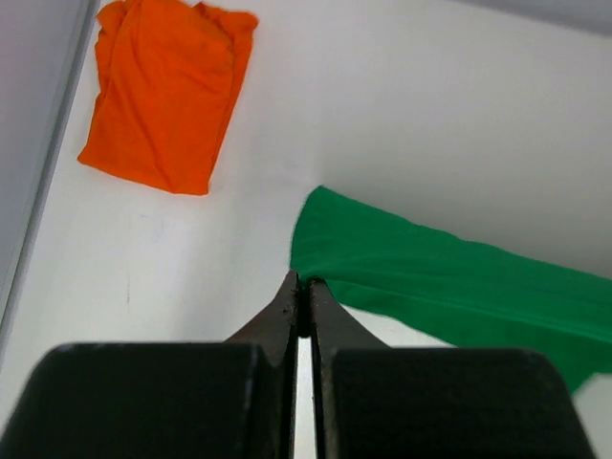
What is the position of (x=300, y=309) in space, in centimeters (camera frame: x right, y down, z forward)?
(-0.2, 2.1, 10.3)

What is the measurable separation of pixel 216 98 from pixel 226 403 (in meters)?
0.484

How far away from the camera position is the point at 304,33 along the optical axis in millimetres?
504

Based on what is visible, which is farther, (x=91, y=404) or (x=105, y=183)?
(x=105, y=183)

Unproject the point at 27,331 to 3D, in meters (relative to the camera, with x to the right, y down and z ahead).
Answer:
(-0.350, 0.122, 0.459)

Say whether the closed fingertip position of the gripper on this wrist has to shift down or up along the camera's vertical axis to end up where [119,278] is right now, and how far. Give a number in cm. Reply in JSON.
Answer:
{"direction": "down", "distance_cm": 4.0}

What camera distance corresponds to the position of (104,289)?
0.465 m

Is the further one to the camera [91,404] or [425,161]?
[425,161]

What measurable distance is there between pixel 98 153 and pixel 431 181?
428 mm

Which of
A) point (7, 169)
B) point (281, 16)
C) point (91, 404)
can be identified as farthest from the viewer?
point (281, 16)

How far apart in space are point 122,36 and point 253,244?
294 millimetres

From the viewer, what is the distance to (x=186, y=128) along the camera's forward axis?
0.463 meters

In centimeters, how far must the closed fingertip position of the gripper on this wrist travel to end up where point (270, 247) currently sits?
33.5

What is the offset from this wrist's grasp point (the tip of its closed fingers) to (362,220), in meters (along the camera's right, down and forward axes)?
(0.070, -0.033, 0.327)

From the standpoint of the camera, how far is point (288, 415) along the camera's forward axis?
57 millimetres

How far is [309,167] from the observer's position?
491 millimetres

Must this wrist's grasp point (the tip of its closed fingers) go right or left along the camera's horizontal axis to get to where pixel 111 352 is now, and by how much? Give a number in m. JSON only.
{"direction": "left", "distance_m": 0.017}

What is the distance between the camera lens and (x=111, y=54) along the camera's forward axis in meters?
0.453

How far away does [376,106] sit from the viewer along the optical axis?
0.503m

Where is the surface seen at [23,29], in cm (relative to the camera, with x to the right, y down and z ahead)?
(-32.4, -23.1, 42.1)

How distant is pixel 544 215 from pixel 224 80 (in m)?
0.462

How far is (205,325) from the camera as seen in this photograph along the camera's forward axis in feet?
1.539

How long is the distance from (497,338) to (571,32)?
45.8 centimetres

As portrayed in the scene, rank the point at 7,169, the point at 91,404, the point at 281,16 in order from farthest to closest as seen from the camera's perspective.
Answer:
the point at 281,16, the point at 7,169, the point at 91,404

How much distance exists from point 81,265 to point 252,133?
274 mm

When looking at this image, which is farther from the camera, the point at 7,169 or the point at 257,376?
the point at 7,169

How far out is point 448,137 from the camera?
1.664 ft
